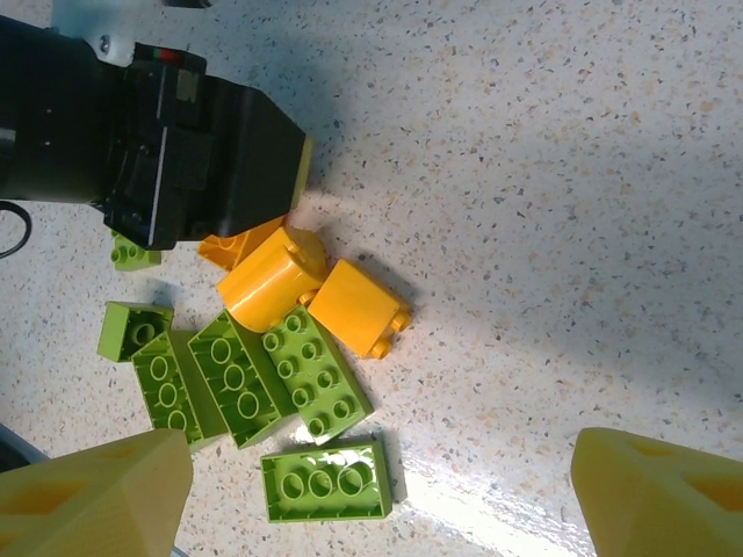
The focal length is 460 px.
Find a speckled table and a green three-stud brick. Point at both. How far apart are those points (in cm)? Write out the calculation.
Speckled table: pixel (558, 175), depth ≈ 19.3 cm
Green three-stud brick: pixel (325, 482), depth ≈ 21.7 cm
Offset across the image ≈ 17.4 cm
Depth offset = 21.7 − 19.3 = 2.4 cm
Straight-line distance = √(offset across the image² + depth offset²) = √(17.4² + 2.4²) = 17.6 cm
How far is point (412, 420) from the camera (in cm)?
20.9
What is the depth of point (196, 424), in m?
0.23
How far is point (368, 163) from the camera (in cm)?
23.2
